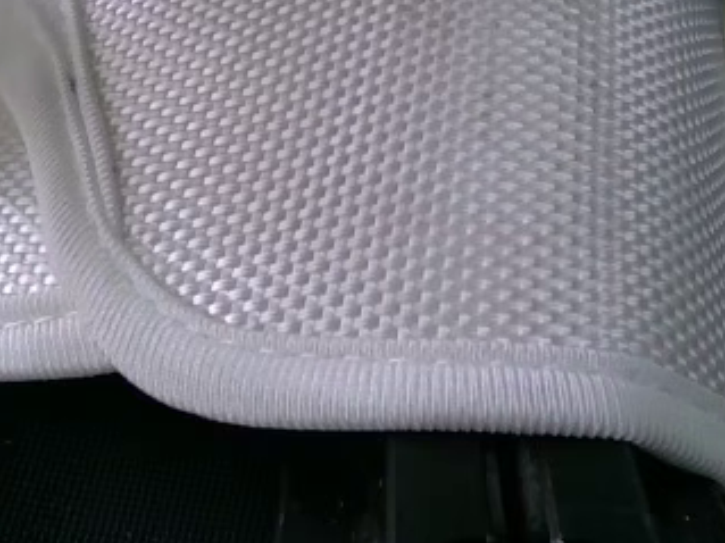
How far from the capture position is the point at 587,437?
0.06m

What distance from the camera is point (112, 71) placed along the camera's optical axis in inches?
3.16

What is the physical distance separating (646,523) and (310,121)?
40 mm

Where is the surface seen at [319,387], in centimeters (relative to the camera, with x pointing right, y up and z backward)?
(-0.3, -0.8, -6.3)

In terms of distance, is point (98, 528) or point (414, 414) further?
point (98, 528)

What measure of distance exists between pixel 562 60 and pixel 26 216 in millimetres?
51

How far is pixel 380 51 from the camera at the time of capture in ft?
0.25

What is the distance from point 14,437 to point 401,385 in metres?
0.05

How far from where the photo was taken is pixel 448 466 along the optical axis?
61mm

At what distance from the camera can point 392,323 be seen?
64mm

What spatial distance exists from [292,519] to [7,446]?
39 millimetres

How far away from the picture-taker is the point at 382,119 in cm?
7.4

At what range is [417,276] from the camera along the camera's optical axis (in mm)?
66

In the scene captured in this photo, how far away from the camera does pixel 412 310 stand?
0.07 metres

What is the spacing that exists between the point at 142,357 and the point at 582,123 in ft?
0.13

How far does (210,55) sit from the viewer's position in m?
0.08

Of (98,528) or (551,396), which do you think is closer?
(551,396)

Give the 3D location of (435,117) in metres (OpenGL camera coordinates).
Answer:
(0.006, 0.013, -0.074)

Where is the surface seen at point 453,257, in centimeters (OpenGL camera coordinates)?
(0.7, 0.1, -6.7)
